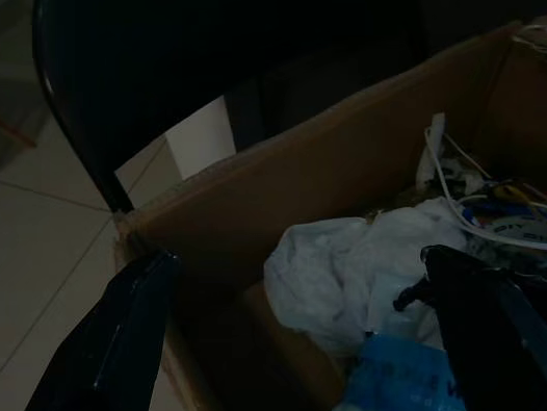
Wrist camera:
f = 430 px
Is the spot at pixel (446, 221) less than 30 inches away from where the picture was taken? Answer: Yes
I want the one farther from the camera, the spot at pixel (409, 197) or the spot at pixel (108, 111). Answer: That would be the spot at pixel (409, 197).
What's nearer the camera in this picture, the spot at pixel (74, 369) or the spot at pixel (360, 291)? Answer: The spot at pixel (74, 369).
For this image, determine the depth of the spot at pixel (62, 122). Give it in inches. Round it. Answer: It's roughly 15 inches from the lens.
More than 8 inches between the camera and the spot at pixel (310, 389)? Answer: Yes
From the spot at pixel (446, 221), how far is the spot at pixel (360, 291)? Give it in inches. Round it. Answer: The distance is about 4 inches.
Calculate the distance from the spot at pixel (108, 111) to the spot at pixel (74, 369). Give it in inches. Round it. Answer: It's about 14 inches.
